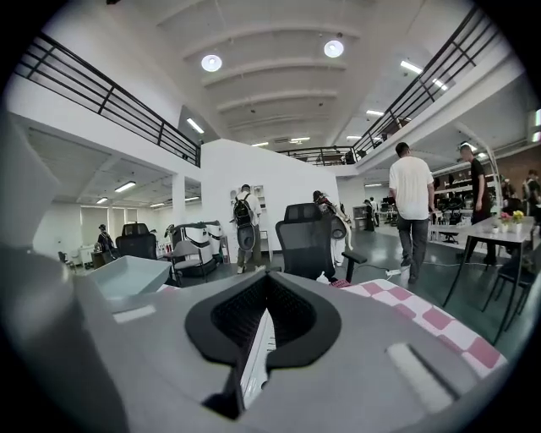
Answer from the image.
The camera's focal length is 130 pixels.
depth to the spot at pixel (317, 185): 3.38 meters
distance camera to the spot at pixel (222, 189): 3.57 meters
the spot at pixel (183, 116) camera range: 3.85 meters
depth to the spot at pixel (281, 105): 5.12 meters
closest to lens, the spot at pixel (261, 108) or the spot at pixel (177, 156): the spot at pixel (177, 156)
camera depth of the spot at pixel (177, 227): 2.31 meters
